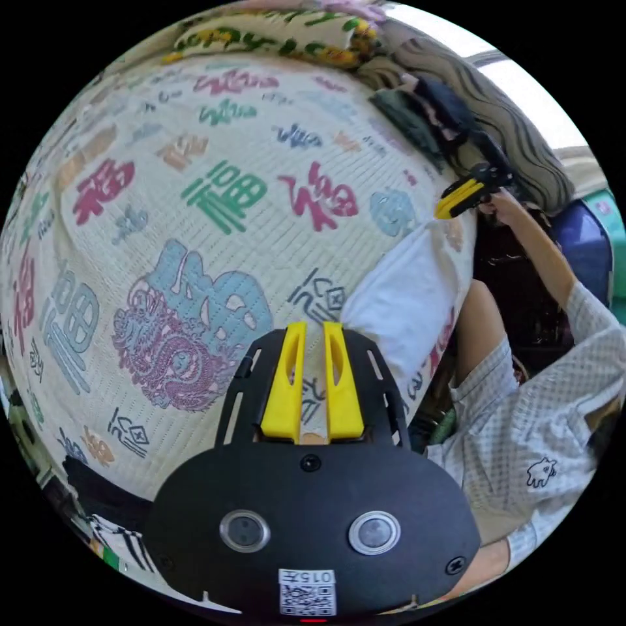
From point [300, 220], how far is point [385, 181]?
1: 44.3 centimeters
2: 25.1 centimeters
3: 137.7 centimeters
4: 78.1 centimeters
Answer:
2
The white t-shirt at [411, 307] or point [205, 173], which one's closer?
1: the white t-shirt at [411, 307]
2: point [205, 173]
Answer:
2
So how far away from us is point [300, 220] in this picture?
1: 48.8 centimeters
2: 24.7 centimeters
Answer:
2
How far is the cream bedspread at [214, 195] from me, looking through this camera?
1: 12.2 centimeters
2: 19.8 centimeters
Answer:
2
Distance from camera to point [385, 181]: does it exceed 20 centimeters?
1: Yes
2: No
Answer:
1
At what distance from the camera does point [242, 352] appear?
1: 21.6 centimeters
2: 13.5 centimeters
3: 8.4 centimeters
4: 5.2 centimeters
Answer:
1
How far does the camera sit from point [204, 233]?
1: 9.6 centimeters
2: 19.7 centimeters
3: 13.7 centimeters
Answer:
2
